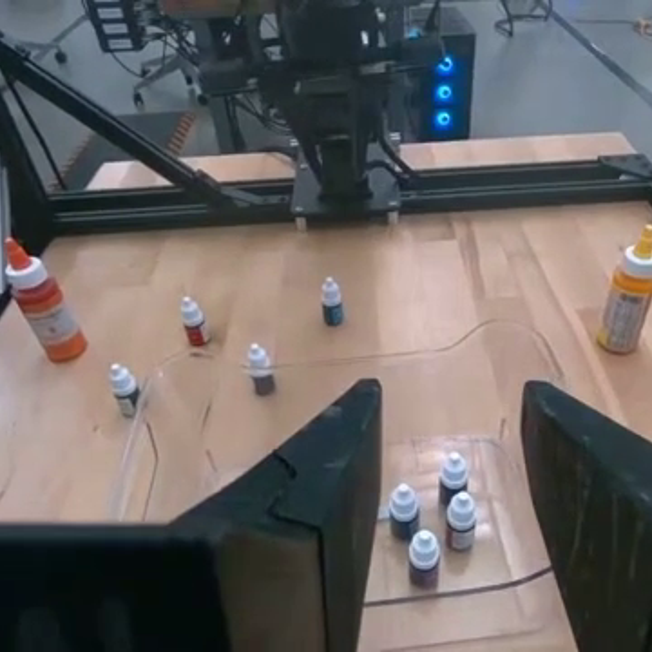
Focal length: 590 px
How far is it from the fingertips to the small food coloring bottle located at (404, 504)?
A. 0.609 m
B. 0.282 m
C. 1.315 m
D. 2.840 m
-> B
